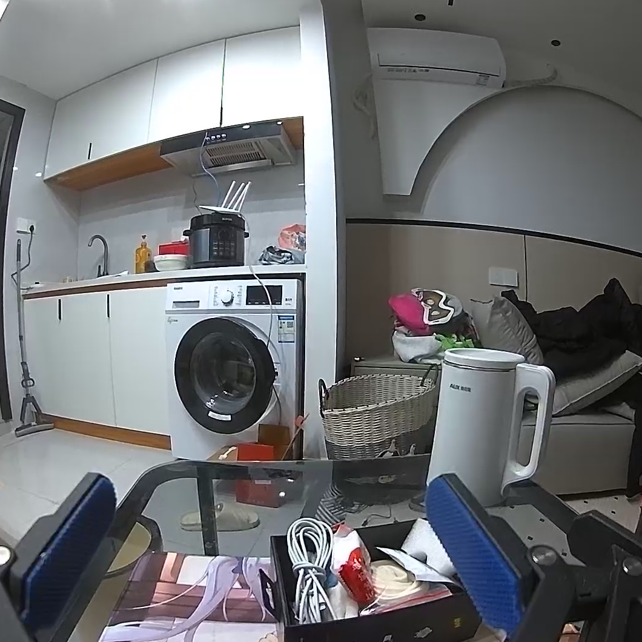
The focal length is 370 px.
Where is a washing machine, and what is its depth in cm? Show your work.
Location: (235, 364)
Opposite edges: (168, 370), (301, 367)
Apparent size = √((301 - 168)² + (370 - 367)²) = 133 px
True size ≈ 58.0 cm
Distance = focal length × true size / apparent size = 370 × 58.0 / 133 = 161.4 cm
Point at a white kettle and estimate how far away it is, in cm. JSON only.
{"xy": [491, 426], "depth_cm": 45.2}
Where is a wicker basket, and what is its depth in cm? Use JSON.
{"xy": [376, 413], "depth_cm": 119.0}
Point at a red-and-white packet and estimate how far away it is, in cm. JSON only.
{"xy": [350, 561], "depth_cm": 26.6}
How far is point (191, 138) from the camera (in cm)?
169.1
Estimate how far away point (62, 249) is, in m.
2.257
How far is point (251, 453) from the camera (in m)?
1.303
